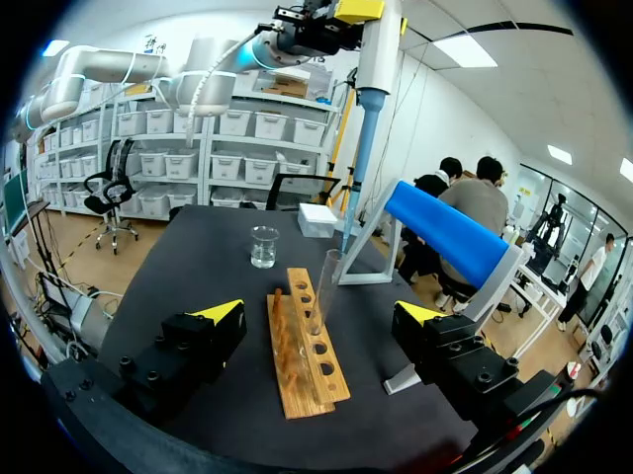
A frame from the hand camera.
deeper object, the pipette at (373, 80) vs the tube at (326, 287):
the tube
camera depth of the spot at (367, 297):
0.461 meters
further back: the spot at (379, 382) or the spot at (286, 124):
the spot at (286, 124)
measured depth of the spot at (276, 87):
1.656 meters
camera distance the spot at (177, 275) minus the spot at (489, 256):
0.180 meters
